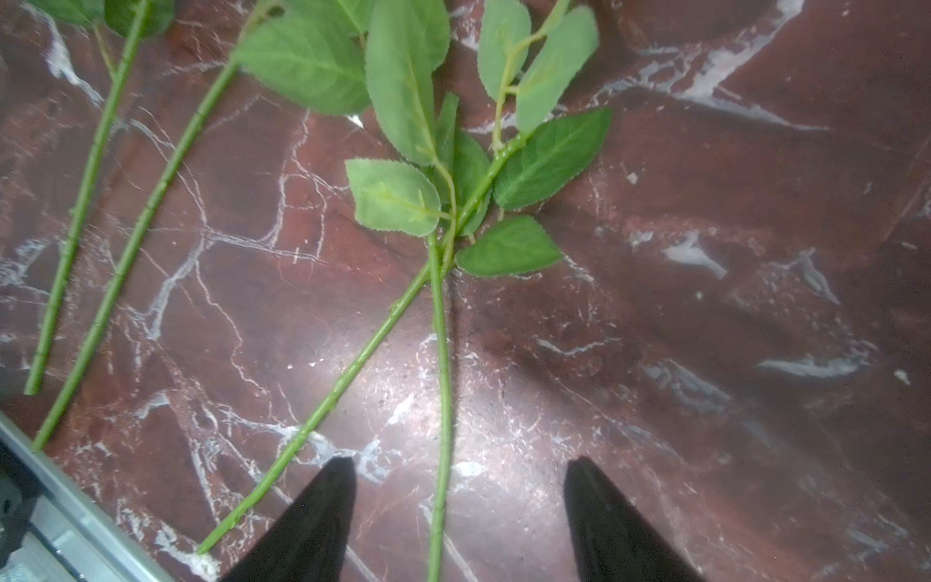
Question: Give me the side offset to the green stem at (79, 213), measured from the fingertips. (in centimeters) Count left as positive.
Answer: 26.5

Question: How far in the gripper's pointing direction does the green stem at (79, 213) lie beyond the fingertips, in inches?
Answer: 6.3

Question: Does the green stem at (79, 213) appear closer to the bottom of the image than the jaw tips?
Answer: no

